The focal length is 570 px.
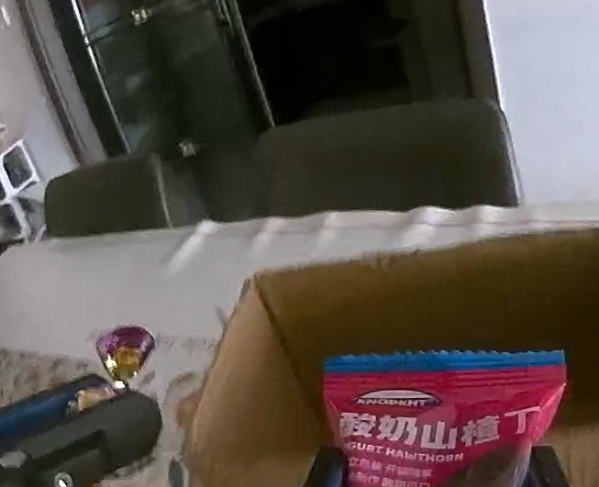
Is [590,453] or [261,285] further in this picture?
[261,285]

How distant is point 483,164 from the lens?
0.653 metres

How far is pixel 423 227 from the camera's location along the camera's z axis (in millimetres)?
640

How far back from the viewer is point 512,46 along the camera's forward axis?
1208mm

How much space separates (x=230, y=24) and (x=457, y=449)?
167.4cm

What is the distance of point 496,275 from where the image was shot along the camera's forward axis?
12.34 inches

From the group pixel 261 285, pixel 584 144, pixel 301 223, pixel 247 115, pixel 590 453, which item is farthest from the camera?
pixel 247 115

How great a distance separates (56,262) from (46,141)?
1.325 metres

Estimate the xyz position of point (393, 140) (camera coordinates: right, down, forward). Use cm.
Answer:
(11.5, -13.1, 70.6)

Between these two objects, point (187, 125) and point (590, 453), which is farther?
point (187, 125)

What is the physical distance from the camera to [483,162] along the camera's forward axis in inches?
25.73

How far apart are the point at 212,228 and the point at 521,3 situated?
86.6 centimetres

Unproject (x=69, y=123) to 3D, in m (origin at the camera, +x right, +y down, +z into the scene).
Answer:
(-0.881, -0.459, 1.980)

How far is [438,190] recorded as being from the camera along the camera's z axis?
26.92 inches

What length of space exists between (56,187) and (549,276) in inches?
39.26

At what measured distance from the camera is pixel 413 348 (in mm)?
356

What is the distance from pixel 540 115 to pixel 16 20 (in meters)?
1.830

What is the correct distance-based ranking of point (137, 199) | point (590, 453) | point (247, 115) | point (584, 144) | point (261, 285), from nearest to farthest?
1. point (590, 453)
2. point (261, 285)
3. point (137, 199)
4. point (584, 144)
5. point (247, 115)

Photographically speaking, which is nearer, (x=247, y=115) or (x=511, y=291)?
(x=511, y=291)

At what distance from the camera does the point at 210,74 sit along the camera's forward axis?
69.09 inches

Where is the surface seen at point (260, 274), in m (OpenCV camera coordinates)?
(-0.024, 0.019, 0.355)

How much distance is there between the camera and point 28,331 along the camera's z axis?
2.576ft

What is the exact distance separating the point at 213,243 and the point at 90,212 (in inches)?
14.33
